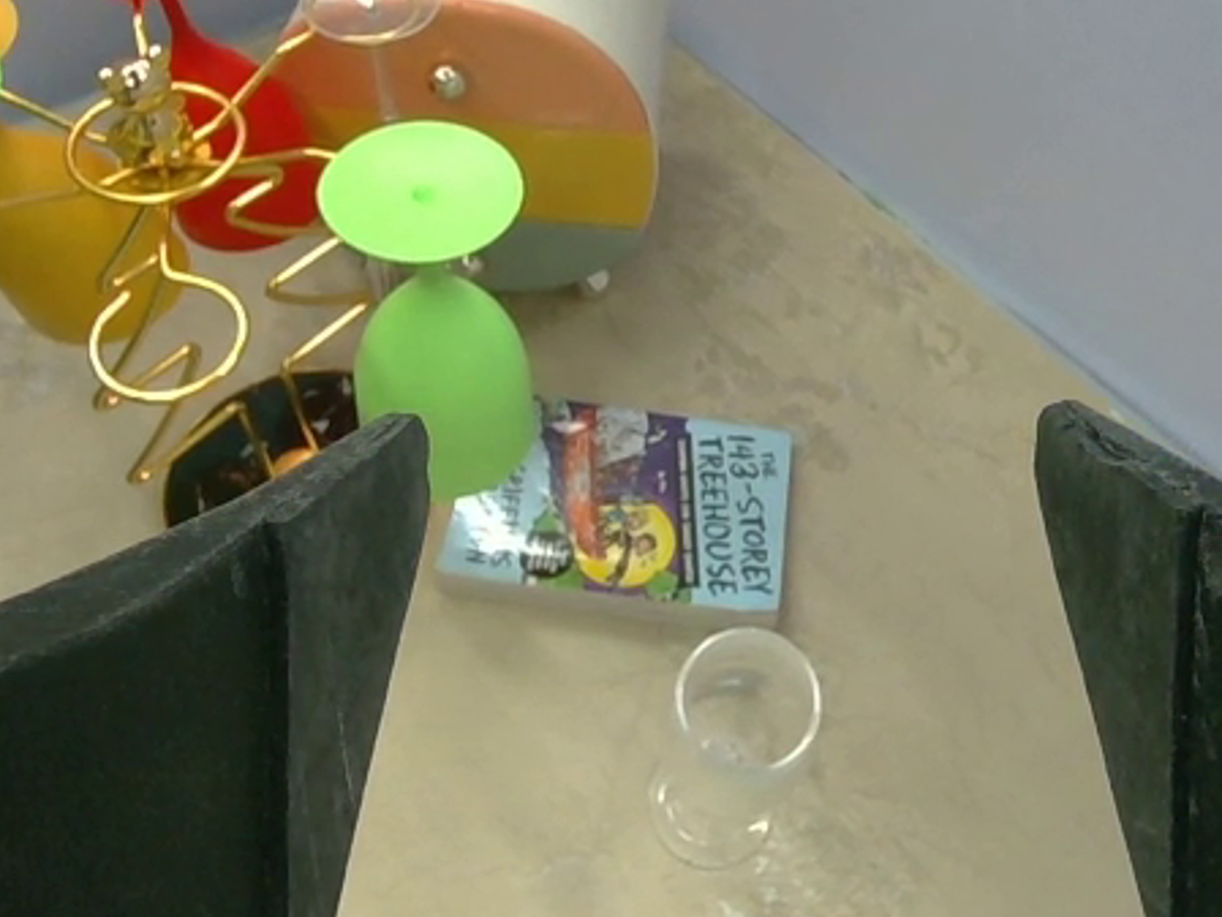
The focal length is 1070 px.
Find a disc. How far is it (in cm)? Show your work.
Pixel: (423, 191)
Endpoints: (319, 193), (521, 193)
Span in pixels = 521 - 319 = 202 px
True span ≈ 7.4 cm
Depth = focal length * true span / span in pixels = 1070 * 7.4 / 202 = 39.2 cm
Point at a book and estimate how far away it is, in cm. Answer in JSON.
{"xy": [635, 512], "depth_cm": 64.5}
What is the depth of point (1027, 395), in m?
0.756
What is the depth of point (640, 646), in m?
0.617
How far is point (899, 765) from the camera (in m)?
0.593
